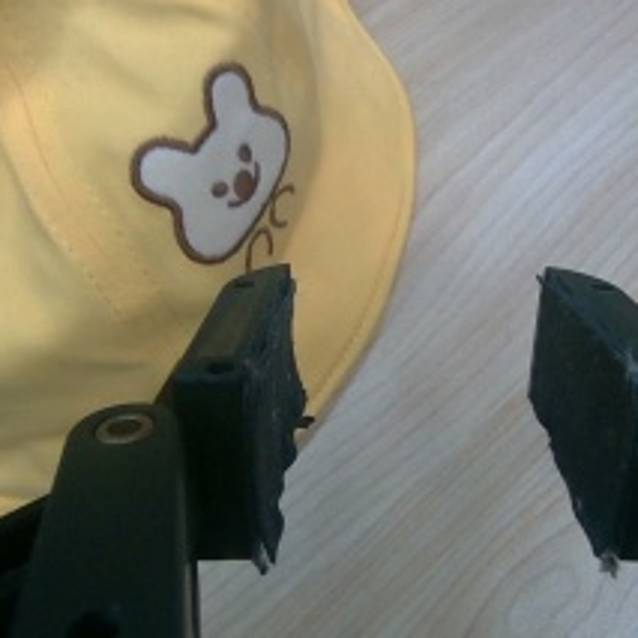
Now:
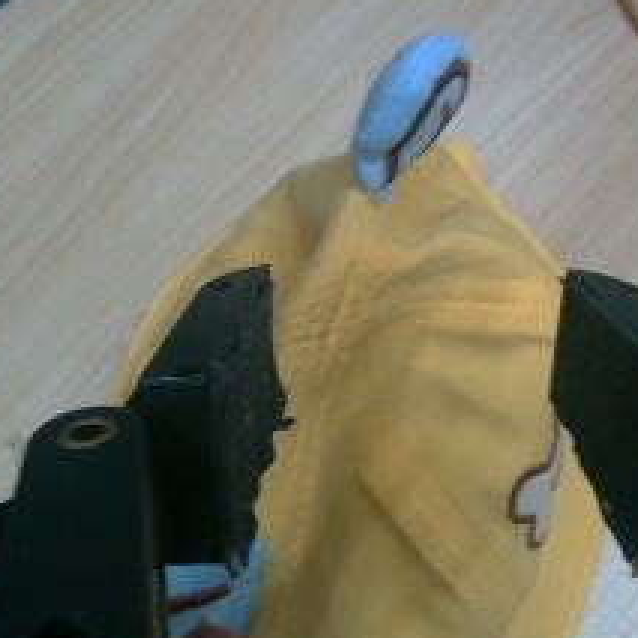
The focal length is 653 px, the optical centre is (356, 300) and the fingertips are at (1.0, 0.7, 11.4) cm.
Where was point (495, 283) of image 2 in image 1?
out of view
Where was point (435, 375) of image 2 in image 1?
[90, 35]
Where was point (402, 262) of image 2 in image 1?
out of view
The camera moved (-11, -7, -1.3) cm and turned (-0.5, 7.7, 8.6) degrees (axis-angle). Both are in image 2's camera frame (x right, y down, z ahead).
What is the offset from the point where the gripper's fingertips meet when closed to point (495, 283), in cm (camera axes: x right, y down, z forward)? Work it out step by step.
Match in image 1: out of view, so can't triangulate
Depth by eye ≈ 15.5 cm
Right of the camera = (x - centre x) × depth / focal length = (495 - 356) × 15.5 / 653 = 3.3 cm
Down from the camera = (y - centre y) × depth / focal length = (283 - 300) × 15.5 / 653 = -0.4 cm
From the fingertips = (right, down, depth) - fingertips = (3.3, -0.4, 15.5) - (1.0, 0.7, 11.4) = (2.3, -1.1, 4.1) cm
Is that point where the fingertips would close? no
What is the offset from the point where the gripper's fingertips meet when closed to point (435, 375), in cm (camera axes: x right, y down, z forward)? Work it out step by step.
Match in image 1: (90, 35)
Lens distortion: small
Without the rotation = (90, 35) rotated by (0.5, -7.7, -8.6) degrees = (-61, 62)
Parallax in x = -61 - 435 = -496 px
Pixels from centre = -61 - 356 = -417 px
Depth = (focal length × move right - pixels from centre × move ahead) / parallax = (653 × (-11) - (-417) × (-1.3)) / (-496) = (-7183 - 542.1) / (-496) = -7725.1 / (-496) = 15.6 cm
Right of the camera = (x - centre x) × depth / focal length = (435 - 356) × 15.6 / 653 = 1.9 cm
Down from the camera = (y - centre y) × depth / focal length = (375 - 300) × 15.6 / 653 = 1.8 cm
From the fingertips = (right, down, depth) - fingertips = (1.9, 1.8, 15.6) - (1.0, 0.7, 11.4) = (0.9, 1.1, 4.2) cm
Is that point where the fingertips would close? no
